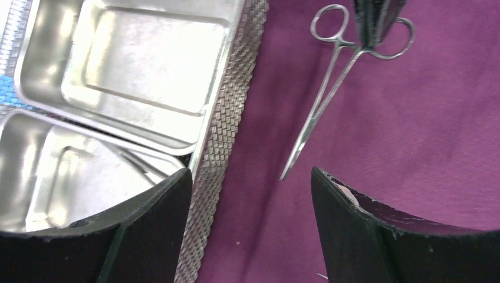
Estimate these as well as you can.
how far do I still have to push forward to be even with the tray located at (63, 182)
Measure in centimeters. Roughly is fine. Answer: 7 centimeters
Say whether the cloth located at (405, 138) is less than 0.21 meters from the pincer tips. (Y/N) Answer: Y
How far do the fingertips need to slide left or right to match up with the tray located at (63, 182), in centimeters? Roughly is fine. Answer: left 22 centimeters
